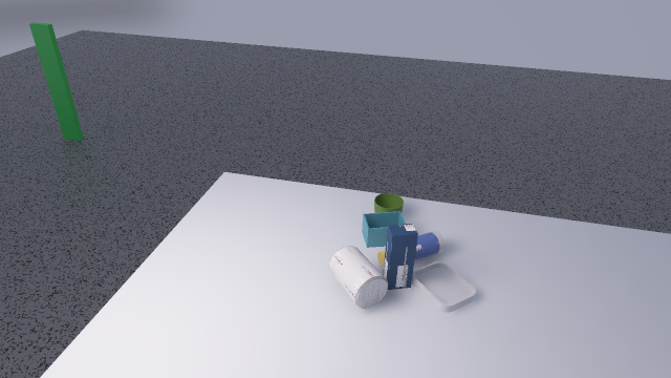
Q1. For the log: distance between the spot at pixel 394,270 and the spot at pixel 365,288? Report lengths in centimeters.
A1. 8.6

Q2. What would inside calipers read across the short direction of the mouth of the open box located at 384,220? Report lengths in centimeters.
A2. 5.5

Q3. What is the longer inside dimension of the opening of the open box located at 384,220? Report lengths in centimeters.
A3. 8.2

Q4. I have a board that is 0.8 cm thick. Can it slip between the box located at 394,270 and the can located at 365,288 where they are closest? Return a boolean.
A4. True

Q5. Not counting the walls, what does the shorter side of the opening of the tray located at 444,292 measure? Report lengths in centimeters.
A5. 8.0

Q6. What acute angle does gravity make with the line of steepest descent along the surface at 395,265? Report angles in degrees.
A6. 0

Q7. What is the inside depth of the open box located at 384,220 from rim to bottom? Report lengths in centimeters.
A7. 4.9

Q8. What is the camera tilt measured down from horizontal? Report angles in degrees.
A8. 31

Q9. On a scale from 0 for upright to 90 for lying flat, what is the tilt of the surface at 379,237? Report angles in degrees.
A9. 0

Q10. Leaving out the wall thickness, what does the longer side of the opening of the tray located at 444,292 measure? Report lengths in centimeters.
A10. 10.5

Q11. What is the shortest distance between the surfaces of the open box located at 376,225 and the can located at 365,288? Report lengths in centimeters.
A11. 7.7

